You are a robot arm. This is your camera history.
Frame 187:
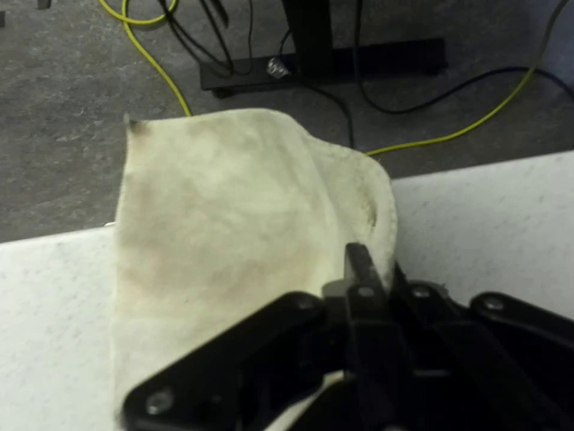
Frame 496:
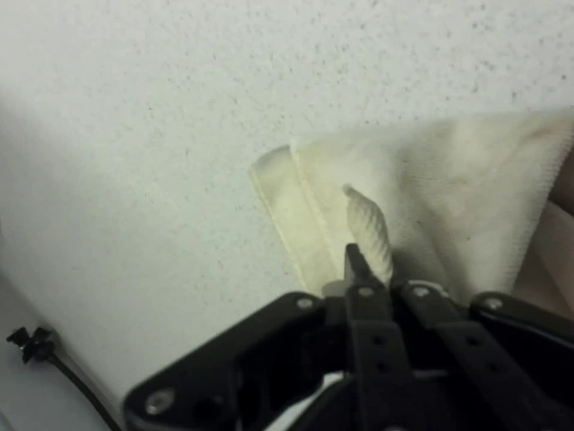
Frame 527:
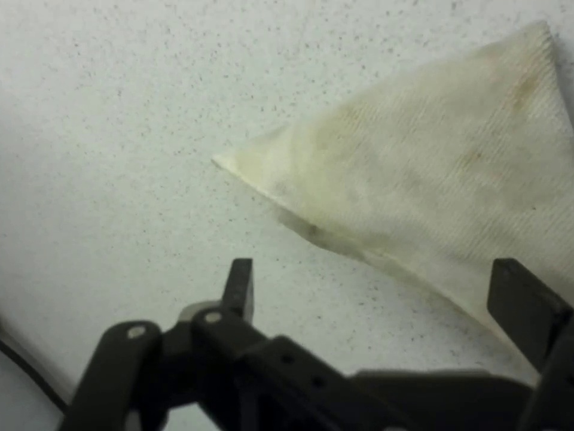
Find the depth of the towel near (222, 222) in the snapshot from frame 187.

25.7 centimeters

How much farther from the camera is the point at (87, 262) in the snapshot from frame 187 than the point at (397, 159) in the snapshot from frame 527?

9.2 centimeters

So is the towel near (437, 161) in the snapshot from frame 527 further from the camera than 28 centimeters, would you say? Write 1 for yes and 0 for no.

0

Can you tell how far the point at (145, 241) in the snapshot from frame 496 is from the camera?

42.0 centimeters

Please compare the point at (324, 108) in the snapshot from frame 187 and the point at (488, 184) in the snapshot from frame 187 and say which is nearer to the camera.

the point at (488, 184) in the snapshot from frame 187

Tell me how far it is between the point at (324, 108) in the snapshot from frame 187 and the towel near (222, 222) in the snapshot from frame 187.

94.8 centimeters

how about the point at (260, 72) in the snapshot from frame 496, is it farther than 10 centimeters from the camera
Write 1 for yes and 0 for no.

1

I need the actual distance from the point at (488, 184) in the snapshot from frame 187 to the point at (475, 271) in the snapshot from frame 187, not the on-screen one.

5.1 centimeters

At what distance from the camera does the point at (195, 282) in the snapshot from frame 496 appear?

39.5 centimeters

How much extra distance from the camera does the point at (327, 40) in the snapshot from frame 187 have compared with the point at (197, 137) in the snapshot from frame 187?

73.0 centimeters

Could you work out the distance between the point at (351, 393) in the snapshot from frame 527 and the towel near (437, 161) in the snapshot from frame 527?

14.1 centimeters

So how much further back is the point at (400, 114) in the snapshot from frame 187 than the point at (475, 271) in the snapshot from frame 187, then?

86.9 centimeters

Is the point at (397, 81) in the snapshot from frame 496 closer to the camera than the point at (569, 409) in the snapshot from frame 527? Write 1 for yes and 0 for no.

0

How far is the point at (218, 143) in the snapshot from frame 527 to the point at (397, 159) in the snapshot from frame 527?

12.7 centimeters

